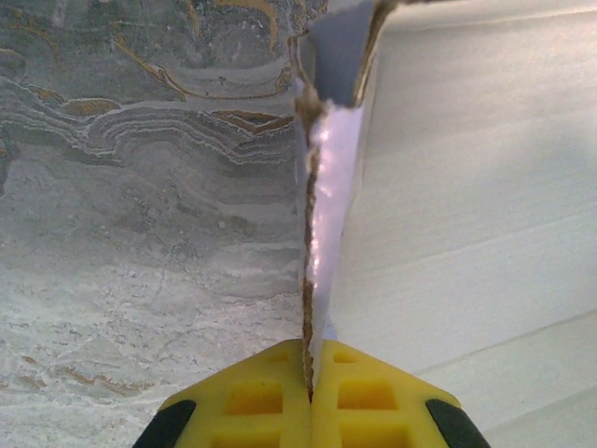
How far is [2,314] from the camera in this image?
0.425 ft

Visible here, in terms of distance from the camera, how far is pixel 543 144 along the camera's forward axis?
0.414ft

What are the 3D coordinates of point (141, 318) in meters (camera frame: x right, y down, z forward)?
(-0.062, 0.036, 0.139)

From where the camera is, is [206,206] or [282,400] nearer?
[282,400]

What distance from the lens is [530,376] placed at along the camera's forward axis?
0.165 meters

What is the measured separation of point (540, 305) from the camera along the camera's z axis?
15.4 centimetres

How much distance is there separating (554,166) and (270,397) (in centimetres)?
12.7

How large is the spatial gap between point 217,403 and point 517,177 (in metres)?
0.121

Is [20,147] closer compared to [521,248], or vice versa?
[20,147]

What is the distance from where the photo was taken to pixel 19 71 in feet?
0.366

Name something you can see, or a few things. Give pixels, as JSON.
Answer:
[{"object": "upright side wall", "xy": [326, 206]}]

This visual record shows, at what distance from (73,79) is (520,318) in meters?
0.190

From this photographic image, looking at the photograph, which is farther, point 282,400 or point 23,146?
point 23,146

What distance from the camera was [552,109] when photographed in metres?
0.122

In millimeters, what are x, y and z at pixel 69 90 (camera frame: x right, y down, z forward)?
(-74, -43, 115)

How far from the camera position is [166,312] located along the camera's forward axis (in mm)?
140

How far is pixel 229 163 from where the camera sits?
0.130 m
